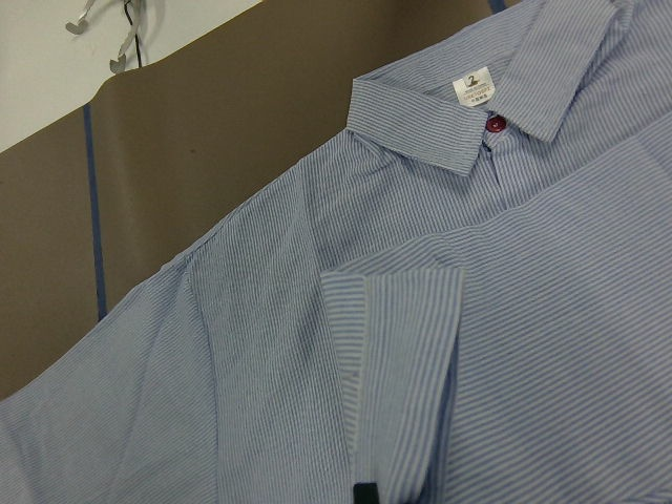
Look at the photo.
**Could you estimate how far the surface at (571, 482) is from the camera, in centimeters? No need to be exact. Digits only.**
26

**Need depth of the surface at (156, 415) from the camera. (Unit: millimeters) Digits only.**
388

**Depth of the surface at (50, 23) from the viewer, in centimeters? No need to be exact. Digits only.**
76

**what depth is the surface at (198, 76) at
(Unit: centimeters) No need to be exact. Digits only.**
46

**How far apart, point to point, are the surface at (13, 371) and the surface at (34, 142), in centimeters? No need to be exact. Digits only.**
25

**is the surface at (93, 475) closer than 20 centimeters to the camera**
no

